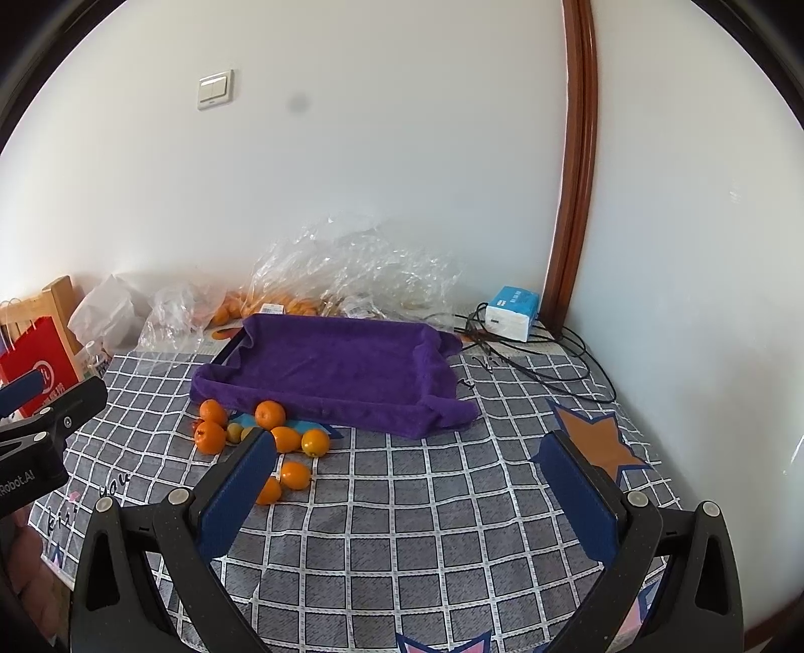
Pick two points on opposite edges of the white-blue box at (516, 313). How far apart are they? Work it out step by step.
Actual size ≈ 9.3 cm
Opposite edges: (488, 304), (534, 320)
Size in pixels = √((534 - 488)² + (320 - 304)²) = 49 px
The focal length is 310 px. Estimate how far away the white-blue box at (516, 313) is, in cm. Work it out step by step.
Distance = focal length · actual size / size in pixels = 310 · 9.3 / 49 = 58.8 cm
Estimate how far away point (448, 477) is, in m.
0.32
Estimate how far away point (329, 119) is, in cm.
48.9
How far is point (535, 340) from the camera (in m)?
0.59
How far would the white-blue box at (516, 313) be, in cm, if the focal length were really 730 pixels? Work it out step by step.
Distance = focal length · actual size / size in pixels = 730 · 9.3 / 49 = 138.6 cm
